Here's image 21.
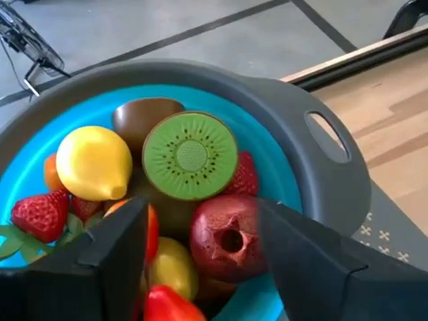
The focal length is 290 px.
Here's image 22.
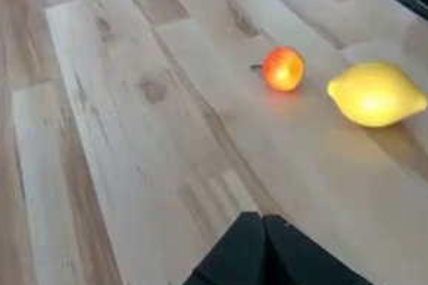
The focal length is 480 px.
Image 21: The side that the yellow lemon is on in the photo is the left.
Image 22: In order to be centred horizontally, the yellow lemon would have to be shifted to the left.
